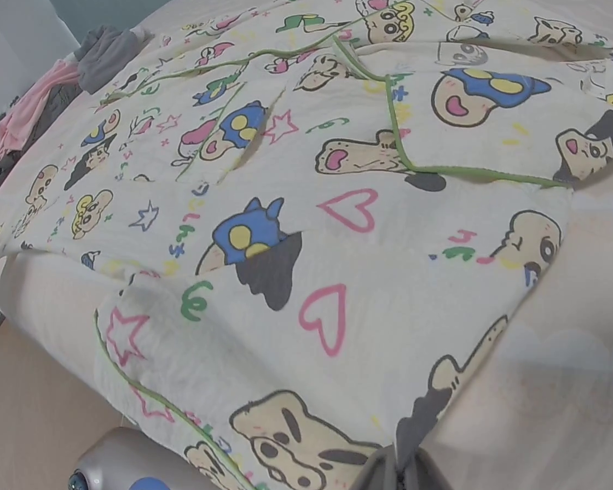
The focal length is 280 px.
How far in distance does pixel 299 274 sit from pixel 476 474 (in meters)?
0.10

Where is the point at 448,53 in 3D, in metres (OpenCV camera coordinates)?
(0.089, -0.143, 0.172)

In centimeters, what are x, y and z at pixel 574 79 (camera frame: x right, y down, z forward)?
(16.6, -12.7, 12.7)

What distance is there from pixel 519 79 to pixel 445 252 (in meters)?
0.11

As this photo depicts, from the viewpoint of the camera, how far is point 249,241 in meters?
0.13

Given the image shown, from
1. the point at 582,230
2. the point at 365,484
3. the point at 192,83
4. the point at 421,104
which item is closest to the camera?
the point at 365,484

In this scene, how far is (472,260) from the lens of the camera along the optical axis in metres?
0.09

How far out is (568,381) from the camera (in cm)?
6.3

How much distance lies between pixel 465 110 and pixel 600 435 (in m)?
0.15

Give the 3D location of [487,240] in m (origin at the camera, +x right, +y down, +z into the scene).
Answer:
(0.065, -0.004, 0.090)

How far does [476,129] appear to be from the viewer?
0.12 meters

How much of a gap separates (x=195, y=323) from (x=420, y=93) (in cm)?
14.6

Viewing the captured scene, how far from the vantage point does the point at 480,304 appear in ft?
0.26

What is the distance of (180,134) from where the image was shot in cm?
20.9

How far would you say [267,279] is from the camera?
0.12 metres

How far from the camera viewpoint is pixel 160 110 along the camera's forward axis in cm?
25.1

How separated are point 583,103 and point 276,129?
16.9 cm

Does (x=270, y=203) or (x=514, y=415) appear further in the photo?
(x=270, y=203)

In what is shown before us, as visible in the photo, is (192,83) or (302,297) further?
(192,83)

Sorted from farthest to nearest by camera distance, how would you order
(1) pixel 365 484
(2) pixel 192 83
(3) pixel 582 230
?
(2) pixel 192 83, (3) pixel 582 230, (1) pixel 365 484

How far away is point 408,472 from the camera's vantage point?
58mm

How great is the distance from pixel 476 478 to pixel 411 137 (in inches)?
5.80

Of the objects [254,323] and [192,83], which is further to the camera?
[192,83]
